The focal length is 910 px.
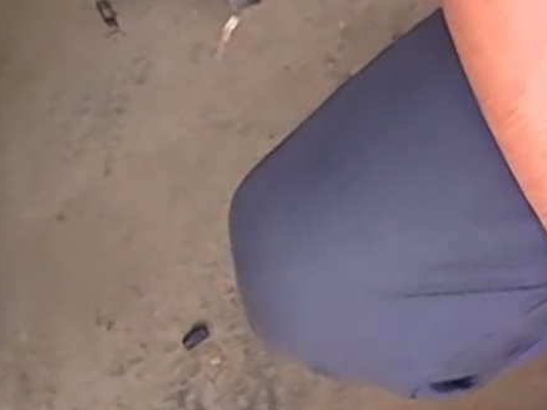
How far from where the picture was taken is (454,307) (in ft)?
1.401

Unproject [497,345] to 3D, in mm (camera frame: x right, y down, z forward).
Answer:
(109, 68, 436)

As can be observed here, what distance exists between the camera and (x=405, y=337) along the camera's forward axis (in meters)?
0.431

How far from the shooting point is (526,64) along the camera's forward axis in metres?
0.331

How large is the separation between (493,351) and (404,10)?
1.850 ft

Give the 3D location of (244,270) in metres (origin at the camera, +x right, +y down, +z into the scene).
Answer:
(-0.014, 0.032, 0.448)

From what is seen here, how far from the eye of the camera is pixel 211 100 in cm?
86.4

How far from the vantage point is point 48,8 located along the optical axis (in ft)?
3.702

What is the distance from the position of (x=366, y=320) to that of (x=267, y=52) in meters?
0.497

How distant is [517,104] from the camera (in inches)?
13.31

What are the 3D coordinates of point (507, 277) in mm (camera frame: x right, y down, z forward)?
(111, 34, 422)

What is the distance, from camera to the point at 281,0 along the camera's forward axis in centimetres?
89.8

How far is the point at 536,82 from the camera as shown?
1.082 feet

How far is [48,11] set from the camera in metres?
1.122
